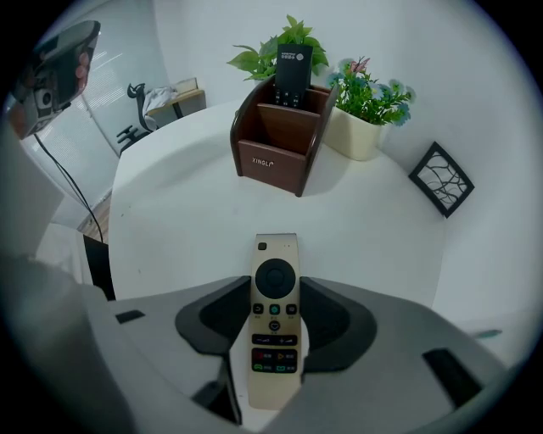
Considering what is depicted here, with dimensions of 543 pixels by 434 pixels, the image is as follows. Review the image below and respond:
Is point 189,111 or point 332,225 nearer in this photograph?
point 332,225

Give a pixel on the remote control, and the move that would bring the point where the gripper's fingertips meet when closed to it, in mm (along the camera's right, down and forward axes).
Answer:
(276,259), offset (8, -15, 0)

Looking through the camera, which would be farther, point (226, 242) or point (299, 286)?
point (226, 242)

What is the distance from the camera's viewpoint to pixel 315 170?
0.206m

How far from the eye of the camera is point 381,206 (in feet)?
0.585

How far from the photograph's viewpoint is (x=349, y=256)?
0.451ft

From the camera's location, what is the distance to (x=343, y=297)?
2.46 inches

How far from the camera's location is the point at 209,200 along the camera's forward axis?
6.57 inches

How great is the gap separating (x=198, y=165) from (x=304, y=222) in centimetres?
20.6

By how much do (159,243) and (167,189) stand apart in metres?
0.096

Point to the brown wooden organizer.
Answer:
(274, 145)

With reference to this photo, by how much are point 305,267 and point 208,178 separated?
7.45 inches

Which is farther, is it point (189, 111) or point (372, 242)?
point (189, 111)

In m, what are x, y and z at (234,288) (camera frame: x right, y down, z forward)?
(-0.028, 0.050, 0.079)

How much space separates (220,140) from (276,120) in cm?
16.9

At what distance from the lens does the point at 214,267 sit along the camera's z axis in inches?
4.92

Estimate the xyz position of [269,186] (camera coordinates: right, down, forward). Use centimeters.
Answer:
(-0.8, -4.2, 18.3)

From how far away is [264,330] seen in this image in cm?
8.4

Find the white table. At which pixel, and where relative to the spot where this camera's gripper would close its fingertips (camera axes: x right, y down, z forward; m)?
(178,203), offset (-0.134, -0.070, 0.056)

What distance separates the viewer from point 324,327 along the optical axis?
0.209 ft
